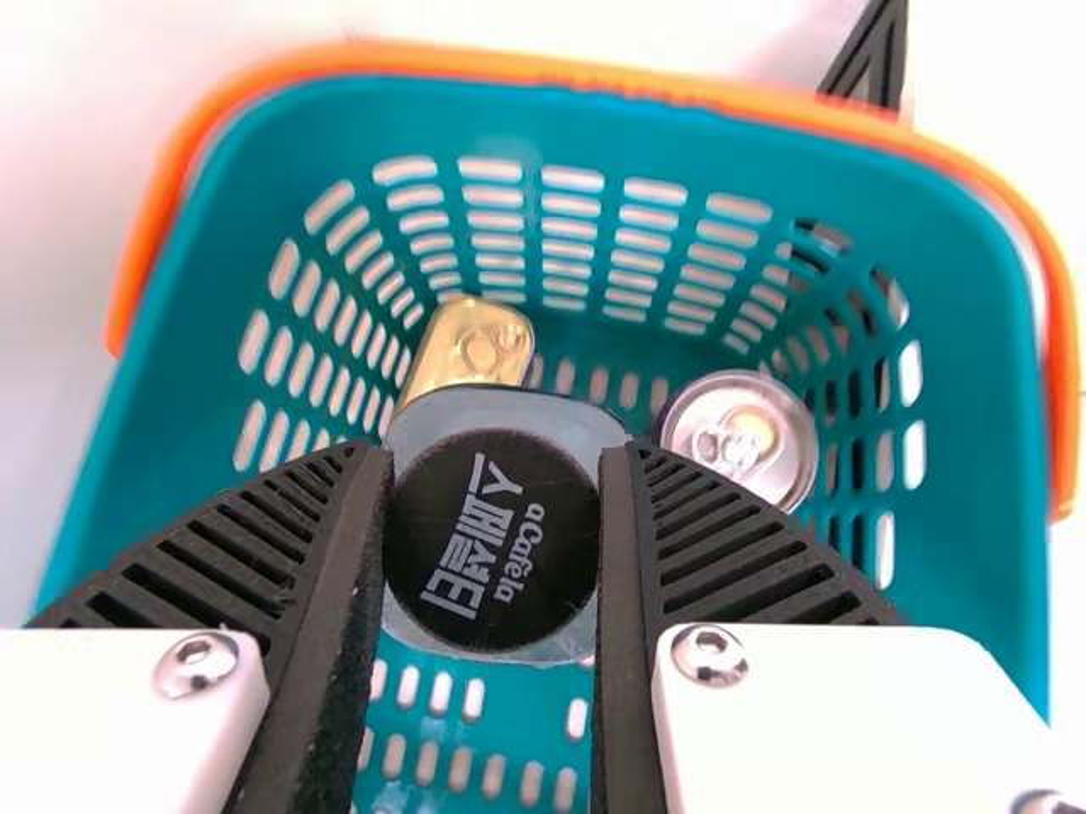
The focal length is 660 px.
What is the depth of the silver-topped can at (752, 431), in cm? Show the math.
Real size ≈ 5.2 cm
Edge pixels: (679, 393), (816, 465)
Size in the image = √((816 − 679)² + (465 − 393)²) = 155 px
Depth = focal length × real size / size in the image = 660 × 5.2 / 155 = 22.1 cm
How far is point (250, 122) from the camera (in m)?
0.207
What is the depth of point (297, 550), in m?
0.091
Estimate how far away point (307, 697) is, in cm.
6.9
